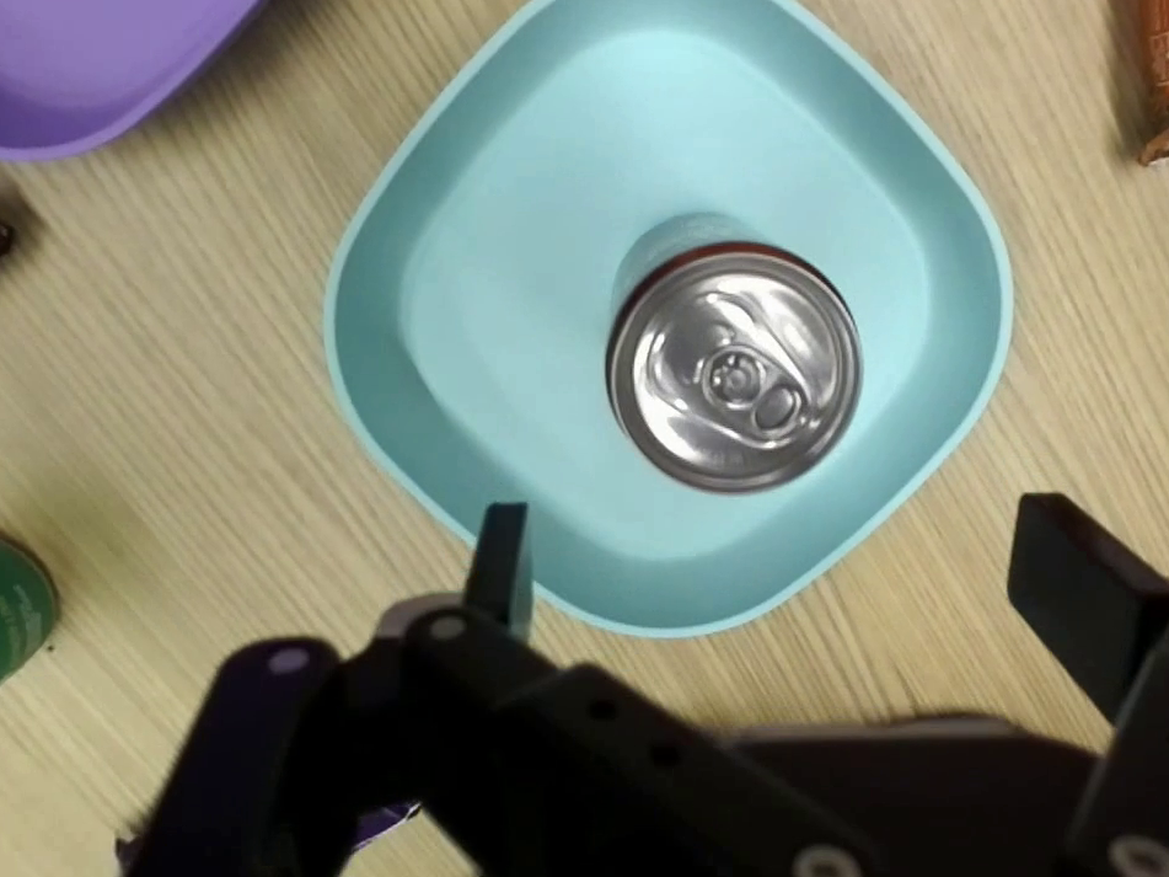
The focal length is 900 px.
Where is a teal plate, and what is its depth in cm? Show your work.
Location: (641, 112)
Edge pixels: (458, 534), (877, 74)
Apparent span = √((877 - 458)² + (534 - 74)²) = 622 px
Physical span ≈ 18.6 cm
Distance = focal length · physical span / apparent span = 900 · 18.6 / 622 = 26.9 cm
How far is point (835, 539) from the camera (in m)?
0.294
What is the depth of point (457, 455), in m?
0.306
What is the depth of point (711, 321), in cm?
18.9
